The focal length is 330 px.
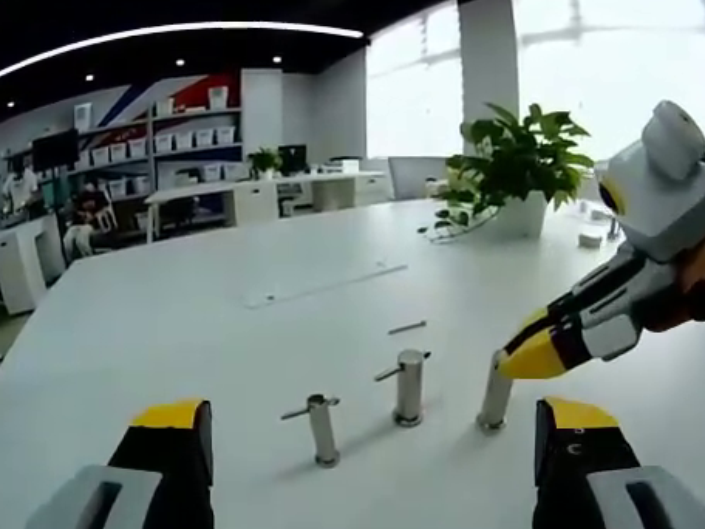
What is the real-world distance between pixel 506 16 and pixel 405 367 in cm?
316.3

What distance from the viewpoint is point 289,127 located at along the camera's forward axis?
5565 millimetres

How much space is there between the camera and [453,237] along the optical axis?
0.803 meters

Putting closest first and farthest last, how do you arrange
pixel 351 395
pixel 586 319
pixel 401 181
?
pixel 586 319 → pixel 351 395 → pixel 401 181

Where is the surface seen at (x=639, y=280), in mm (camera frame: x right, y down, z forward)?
(158, 10, 129)

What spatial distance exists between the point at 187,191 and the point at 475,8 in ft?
11.584

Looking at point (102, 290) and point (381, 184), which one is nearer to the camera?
point (102, 290)

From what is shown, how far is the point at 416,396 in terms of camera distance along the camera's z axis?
235 mm

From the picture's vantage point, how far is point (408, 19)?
3156 millimetres

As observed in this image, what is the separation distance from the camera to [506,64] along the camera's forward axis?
2.211 m

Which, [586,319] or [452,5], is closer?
[586,319]

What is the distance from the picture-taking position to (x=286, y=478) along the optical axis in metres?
0.194

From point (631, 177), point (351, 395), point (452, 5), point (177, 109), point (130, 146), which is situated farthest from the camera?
point (177, 109)

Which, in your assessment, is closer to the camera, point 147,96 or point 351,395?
point 351,395

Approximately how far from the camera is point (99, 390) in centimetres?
25.8

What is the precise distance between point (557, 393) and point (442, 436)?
127 millimetres

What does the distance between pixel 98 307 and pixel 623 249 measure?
2.322ft

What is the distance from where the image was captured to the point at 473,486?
177mm

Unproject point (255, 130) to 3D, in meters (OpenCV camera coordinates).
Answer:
(-1.694, -2.310, 5.171)

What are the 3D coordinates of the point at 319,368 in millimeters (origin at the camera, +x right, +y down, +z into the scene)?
(-35, 107, 323)

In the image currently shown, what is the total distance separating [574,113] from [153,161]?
5.424 metres

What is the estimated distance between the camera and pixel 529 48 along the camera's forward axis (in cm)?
198.4

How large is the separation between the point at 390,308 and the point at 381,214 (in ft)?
2.318
